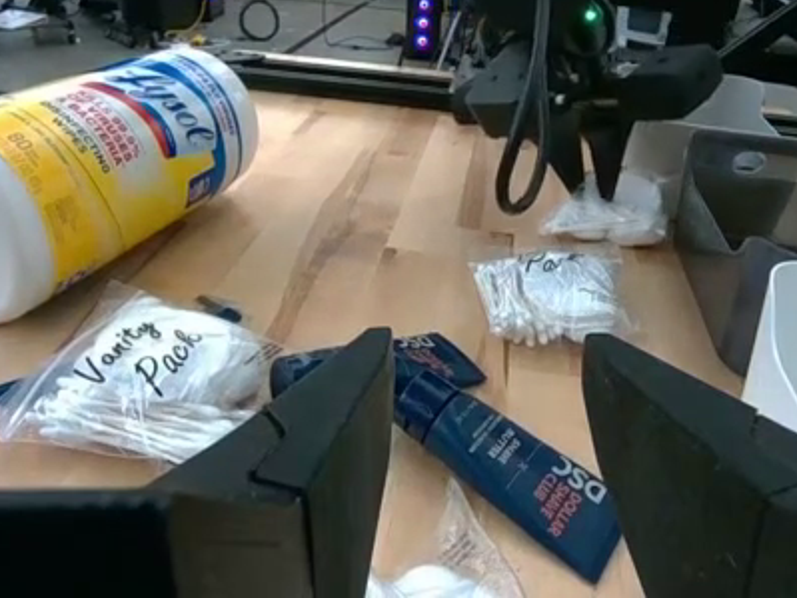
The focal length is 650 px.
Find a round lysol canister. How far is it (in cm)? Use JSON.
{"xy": [56, 169], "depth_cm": 31.7}
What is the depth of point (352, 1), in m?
3.688
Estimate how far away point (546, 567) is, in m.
0.243
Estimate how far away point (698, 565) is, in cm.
7.1
